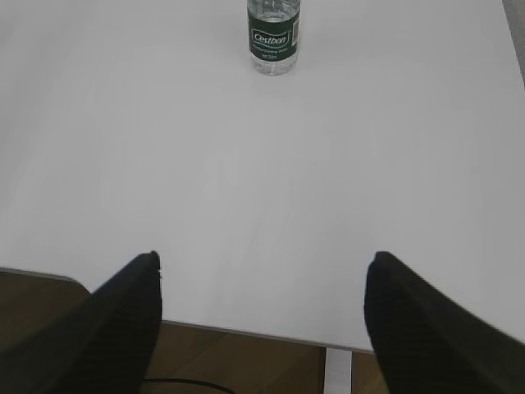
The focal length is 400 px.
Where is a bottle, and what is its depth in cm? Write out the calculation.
Location: (272, 37)
Endpoints: (248, 37), (299, 37)
Apparent span = 299 − 248 = 51 px
Actual span ≈ 5.7 cm
Distance from the camera = focal length × actual span ÷ apparent span = 400 × 5.7 ÷ 51 = 44.7 cm
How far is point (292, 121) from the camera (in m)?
0.448
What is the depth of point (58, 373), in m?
0.064
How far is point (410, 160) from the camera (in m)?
0.418
